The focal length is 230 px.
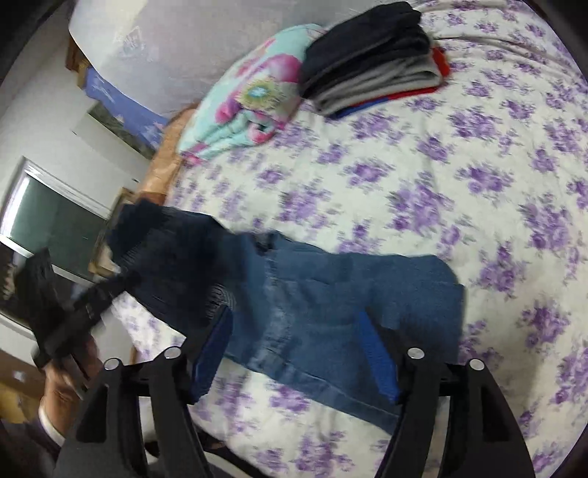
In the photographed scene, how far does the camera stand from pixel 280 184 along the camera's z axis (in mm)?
350

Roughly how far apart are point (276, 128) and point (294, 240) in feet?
0.849

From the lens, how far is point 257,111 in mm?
369

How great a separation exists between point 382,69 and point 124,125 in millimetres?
1742

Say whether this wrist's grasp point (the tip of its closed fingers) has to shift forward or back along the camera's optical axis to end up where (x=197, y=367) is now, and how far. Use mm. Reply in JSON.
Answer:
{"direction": "back", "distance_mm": 59}

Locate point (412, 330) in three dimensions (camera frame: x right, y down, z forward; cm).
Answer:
(9.5, 6.5, 15.8)

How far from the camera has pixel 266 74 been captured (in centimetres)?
36.3

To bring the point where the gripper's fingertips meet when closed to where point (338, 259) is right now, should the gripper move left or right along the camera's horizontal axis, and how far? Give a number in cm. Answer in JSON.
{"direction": "right", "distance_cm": 4.1}

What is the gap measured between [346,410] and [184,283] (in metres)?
0.234

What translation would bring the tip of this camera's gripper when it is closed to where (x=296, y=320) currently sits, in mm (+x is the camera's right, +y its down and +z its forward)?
(0, 34, 91)

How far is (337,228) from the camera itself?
0.265 metres

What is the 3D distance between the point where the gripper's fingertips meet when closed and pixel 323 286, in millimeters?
90

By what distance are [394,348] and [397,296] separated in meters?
0.108

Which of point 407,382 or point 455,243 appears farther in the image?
point 455,243

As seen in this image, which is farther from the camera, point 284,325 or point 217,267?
point 217,267

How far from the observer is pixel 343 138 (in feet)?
1.047

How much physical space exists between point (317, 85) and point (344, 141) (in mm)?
104

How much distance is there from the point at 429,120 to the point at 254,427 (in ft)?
1.493

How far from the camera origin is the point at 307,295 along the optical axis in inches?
8.65

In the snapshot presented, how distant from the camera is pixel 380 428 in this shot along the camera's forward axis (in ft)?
0.476

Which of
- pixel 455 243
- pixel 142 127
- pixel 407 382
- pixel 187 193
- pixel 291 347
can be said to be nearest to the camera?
pixel 407 382

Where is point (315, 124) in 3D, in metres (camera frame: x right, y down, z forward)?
(0.037, -0.230, 0.369)

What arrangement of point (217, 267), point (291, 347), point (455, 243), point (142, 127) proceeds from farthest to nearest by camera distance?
point (142, 127)
point (217, 267)
point (291, 347)
point (455, 243)

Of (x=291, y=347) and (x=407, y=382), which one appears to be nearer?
(x=407, y=382)

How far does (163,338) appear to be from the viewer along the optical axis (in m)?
0.382

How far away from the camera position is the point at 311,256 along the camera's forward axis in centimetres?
23.3

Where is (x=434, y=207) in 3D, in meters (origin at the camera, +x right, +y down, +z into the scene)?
(0.142, -0.043, 0.197)
